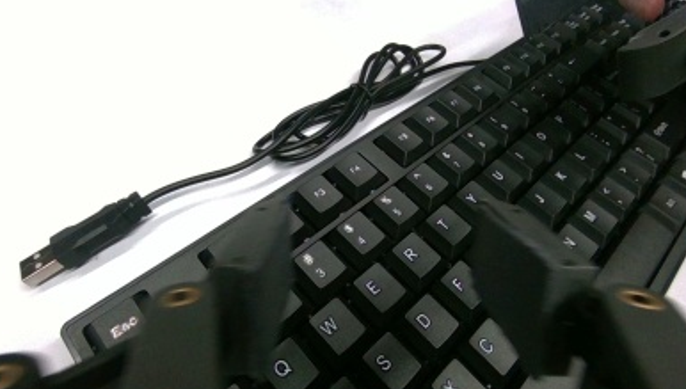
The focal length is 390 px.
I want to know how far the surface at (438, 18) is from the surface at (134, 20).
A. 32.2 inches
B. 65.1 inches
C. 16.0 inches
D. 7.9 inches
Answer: D
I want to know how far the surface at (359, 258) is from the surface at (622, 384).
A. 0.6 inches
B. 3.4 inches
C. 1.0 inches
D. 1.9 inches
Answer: B
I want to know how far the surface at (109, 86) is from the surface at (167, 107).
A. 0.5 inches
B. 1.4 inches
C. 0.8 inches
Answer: B
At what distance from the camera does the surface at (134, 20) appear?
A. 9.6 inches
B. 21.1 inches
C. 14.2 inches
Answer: A
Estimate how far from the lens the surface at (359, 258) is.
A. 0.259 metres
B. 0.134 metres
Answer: B
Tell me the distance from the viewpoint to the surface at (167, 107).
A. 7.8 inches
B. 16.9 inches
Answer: A
